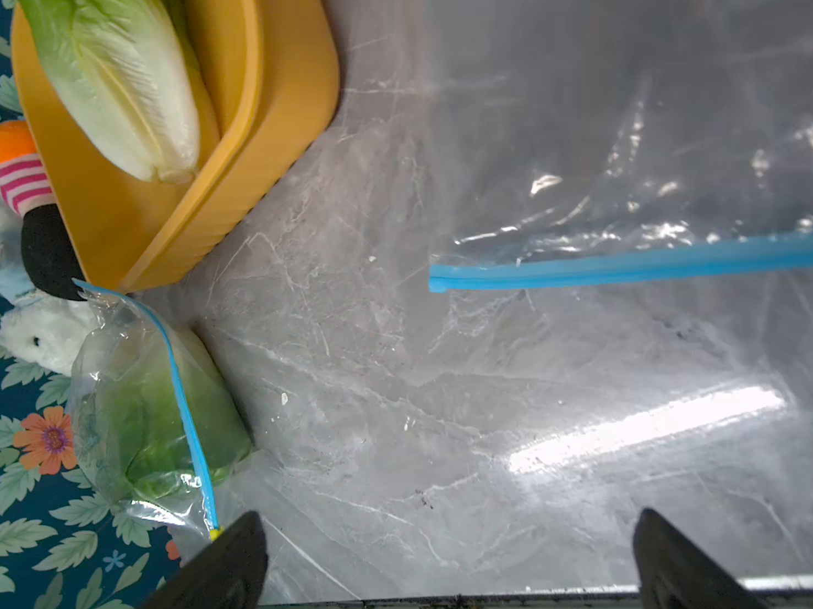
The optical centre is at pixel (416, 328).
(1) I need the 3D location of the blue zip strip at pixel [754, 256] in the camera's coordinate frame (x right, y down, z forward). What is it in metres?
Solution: (0.123, -0.023, 0.145)
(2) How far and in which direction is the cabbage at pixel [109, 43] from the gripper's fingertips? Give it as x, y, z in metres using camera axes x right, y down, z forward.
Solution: (-0.205, -0.209, 0.131)
